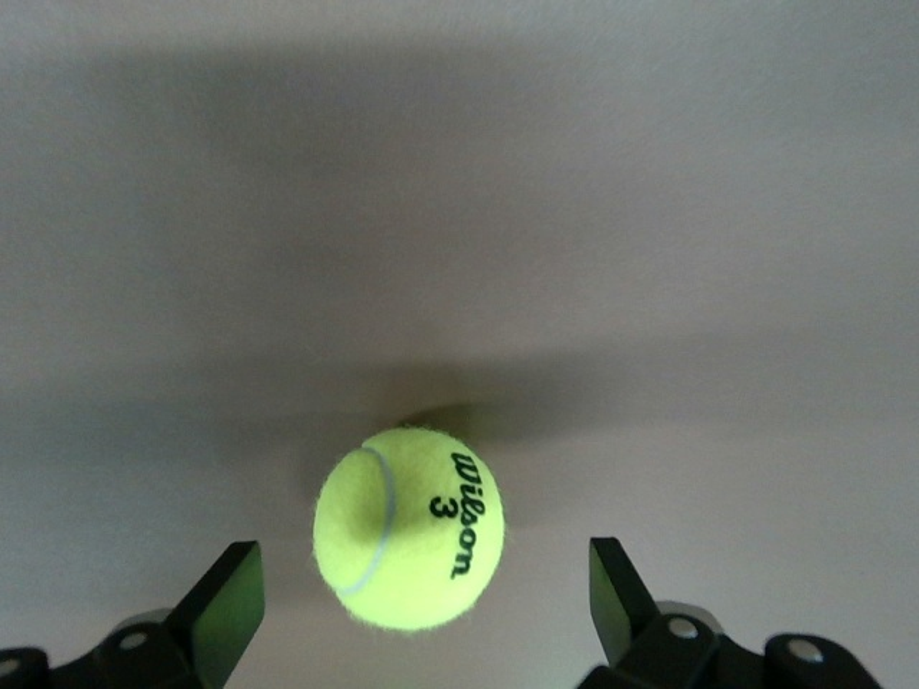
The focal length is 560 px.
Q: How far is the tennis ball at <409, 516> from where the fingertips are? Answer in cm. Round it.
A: 1
